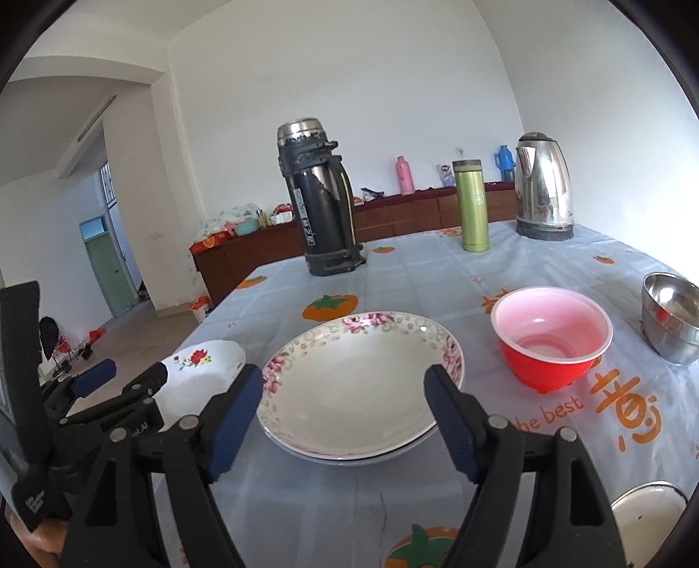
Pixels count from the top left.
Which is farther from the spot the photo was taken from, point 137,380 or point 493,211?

That's point 493,211.

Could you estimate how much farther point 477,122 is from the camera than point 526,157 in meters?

That's about 1.51m.

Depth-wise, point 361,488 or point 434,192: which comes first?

It looks like point 361,488 is nearer.

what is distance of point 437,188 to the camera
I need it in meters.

Point 437,188 sits about 2.29m away.

